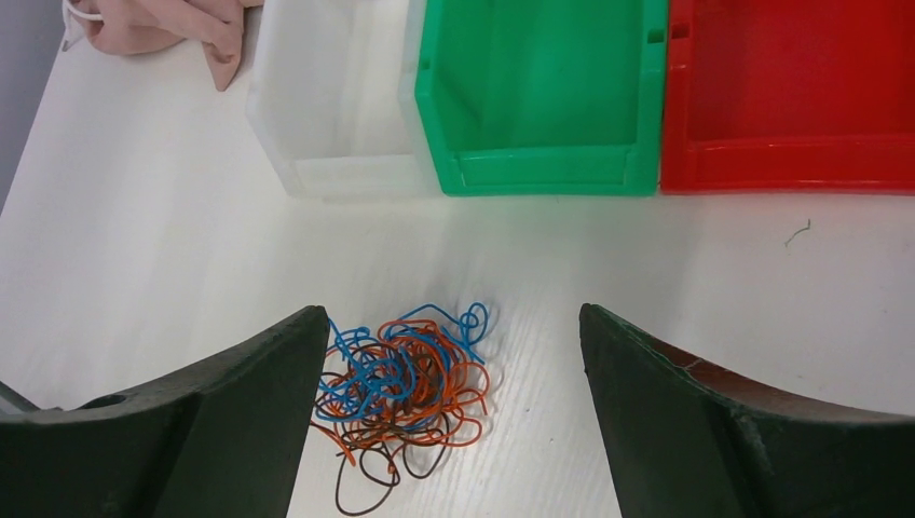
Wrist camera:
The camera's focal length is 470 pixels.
At what distance from the camera does the pink cloth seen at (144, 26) appear in millimetres? Tell me briefly.

414 millimeters or so.

At what distance from the camera does the white bin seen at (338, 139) appear in millimetres? Tell me briefly.

359 millimeters or so.

If the gripper were to line up with the pink cloth, would it shift left or right? Tell me briefly.

My answer: left.

Check: the white bin lies to the left of the end effector? True or false?

true

